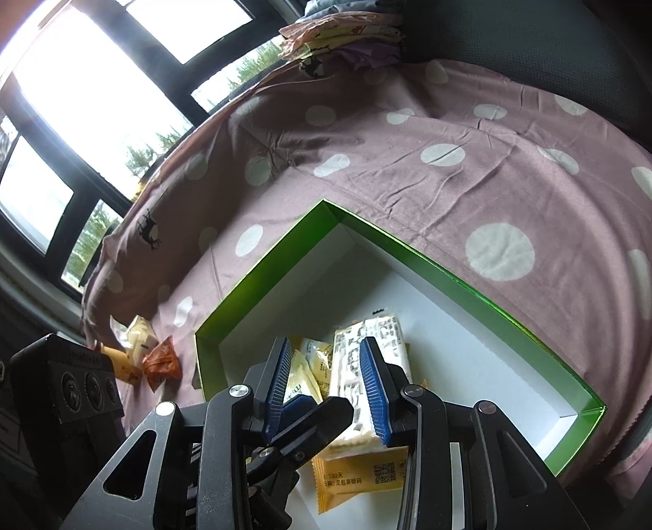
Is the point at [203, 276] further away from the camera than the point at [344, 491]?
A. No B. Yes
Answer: B
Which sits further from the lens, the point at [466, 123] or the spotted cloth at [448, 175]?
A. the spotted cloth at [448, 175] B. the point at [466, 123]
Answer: B
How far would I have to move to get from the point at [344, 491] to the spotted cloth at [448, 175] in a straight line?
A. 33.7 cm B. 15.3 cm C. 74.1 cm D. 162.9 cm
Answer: A
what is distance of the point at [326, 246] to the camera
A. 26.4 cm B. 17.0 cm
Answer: A
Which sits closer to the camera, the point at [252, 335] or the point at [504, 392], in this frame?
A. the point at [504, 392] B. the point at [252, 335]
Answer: A
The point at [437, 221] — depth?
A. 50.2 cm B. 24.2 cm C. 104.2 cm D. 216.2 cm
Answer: B
